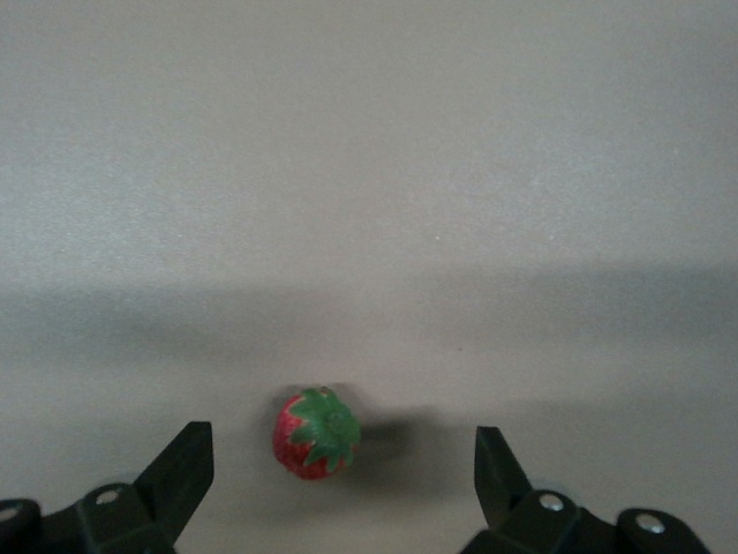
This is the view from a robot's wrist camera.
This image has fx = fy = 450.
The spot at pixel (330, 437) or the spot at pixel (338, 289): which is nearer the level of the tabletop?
The spot at pixel (338, 289) is lower.
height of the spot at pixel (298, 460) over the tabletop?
Its height is 2.9 cm.
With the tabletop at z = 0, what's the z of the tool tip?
I'd estimate 1.6 cm.
